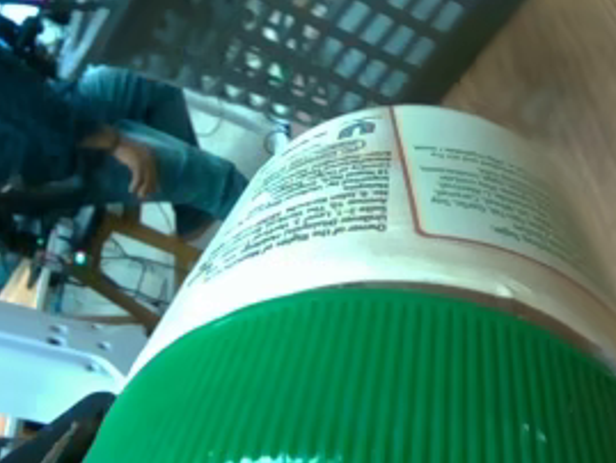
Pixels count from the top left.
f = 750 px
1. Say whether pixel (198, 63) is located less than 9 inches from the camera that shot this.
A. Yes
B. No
B
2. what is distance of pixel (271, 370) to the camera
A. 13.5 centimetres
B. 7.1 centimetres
B
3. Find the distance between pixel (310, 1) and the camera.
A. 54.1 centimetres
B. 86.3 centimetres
A
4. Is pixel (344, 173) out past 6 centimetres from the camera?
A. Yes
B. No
A
